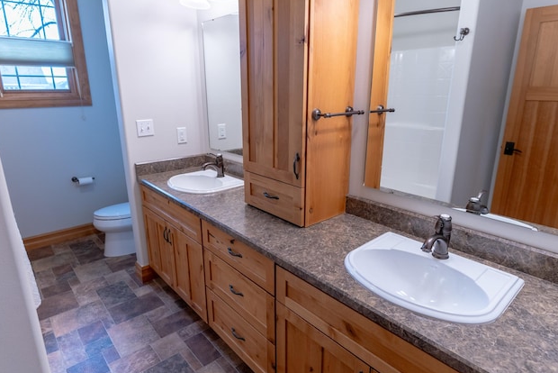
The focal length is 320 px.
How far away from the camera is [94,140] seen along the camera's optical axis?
3161 mm

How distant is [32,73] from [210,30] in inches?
68.1

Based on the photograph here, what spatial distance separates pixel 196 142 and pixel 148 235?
81cm

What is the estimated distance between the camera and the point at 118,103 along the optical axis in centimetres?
219

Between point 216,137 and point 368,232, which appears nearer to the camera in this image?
point 368,232

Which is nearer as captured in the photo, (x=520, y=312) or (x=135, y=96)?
(x=520, y=312)

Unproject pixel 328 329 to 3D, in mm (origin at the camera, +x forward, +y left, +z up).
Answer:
(1086, -168, -480)

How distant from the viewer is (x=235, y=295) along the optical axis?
5.17 feet

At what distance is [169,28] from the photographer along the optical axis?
89.5 inches

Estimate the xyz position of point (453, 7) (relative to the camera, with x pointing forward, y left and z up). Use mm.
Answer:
(1191, -647, 664)

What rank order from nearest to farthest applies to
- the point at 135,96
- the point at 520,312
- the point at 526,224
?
the point at 520,312 → the point at 526,224 → the point at 135,96

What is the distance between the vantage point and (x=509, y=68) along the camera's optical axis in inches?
43.0

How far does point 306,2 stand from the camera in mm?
1198

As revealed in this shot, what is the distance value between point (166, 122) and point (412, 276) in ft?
6.48

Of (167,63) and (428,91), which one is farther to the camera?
(167,63)

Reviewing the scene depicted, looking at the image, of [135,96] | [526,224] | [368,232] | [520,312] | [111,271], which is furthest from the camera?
[111,271]

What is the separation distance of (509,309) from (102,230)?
2.89m

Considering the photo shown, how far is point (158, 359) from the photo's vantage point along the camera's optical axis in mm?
1812

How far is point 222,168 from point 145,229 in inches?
30.7

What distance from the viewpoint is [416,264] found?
3.94 ft

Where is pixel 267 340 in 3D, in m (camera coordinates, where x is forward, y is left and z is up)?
(1.41, 0.05, -0.67)

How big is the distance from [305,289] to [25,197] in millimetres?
2966

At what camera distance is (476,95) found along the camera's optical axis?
3.88 feet
